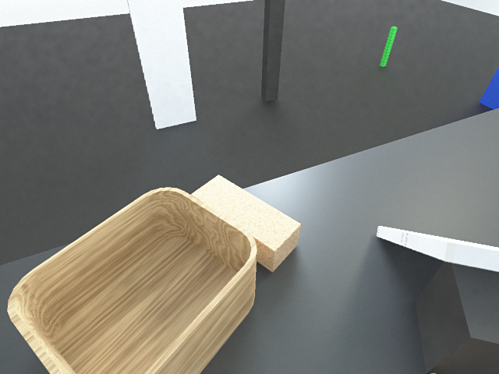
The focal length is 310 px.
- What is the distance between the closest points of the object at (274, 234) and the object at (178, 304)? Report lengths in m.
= 0.025
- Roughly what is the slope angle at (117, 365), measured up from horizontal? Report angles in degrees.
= 0
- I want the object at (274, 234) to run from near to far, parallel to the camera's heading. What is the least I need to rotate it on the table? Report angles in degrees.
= 50
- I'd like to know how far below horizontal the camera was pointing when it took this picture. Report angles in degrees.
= 43
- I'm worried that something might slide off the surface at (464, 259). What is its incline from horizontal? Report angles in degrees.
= 44
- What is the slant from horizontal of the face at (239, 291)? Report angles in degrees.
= 90
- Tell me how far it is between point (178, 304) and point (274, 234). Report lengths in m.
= 0.129
